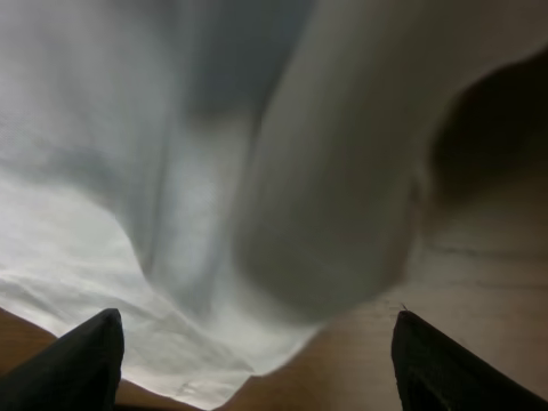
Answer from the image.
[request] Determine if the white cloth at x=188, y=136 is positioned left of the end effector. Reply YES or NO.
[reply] YES.
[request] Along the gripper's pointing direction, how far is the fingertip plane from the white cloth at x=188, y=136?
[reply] Looks like 0.4in.
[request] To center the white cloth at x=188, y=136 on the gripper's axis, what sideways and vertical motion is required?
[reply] You'd move 0.6in to the left and 2.0in up.
